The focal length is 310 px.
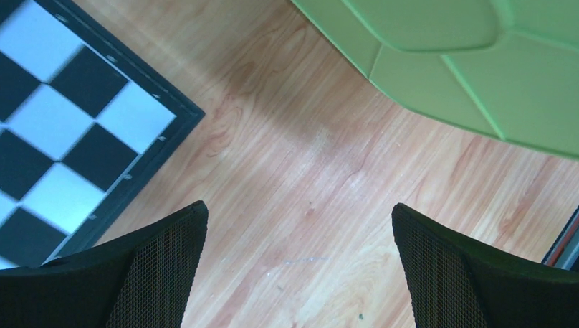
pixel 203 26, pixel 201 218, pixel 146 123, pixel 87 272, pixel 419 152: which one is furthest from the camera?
pixel 419 152

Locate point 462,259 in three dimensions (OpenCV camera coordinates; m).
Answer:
(0.047, 0.026, 0.082)

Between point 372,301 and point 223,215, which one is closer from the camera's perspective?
point 223,215

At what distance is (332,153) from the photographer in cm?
27.1

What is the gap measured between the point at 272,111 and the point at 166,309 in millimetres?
179

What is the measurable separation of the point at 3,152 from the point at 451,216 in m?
0.365

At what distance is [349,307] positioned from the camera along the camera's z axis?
28.8 cm

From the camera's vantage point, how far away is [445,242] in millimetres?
92

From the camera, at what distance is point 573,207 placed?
1.115 ft

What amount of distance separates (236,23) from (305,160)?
0.122 metres

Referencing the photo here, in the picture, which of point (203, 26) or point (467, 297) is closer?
point (467, 297)

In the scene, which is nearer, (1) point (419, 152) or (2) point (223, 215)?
(2) point (223, 215)

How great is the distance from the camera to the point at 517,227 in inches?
12.78

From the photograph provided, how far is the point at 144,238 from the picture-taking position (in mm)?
96

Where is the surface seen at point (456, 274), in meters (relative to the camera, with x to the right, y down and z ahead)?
(0.047, 0.031, 0.085)

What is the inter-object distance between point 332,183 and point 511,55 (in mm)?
180

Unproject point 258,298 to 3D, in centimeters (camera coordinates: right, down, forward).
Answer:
(-2.7, 11.7, 26.7)

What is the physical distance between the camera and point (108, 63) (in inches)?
8.22

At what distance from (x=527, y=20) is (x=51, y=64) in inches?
9.87

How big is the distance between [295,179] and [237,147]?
0.056 metres

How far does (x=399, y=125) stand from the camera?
11.13 inches

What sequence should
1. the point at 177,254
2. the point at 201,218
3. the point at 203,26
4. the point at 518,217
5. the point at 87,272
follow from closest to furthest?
the point at 87,272 → the point at 177,254 → the point at 201,218 → the point at 203,26 → the point at 518,217

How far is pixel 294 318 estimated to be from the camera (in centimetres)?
27.7
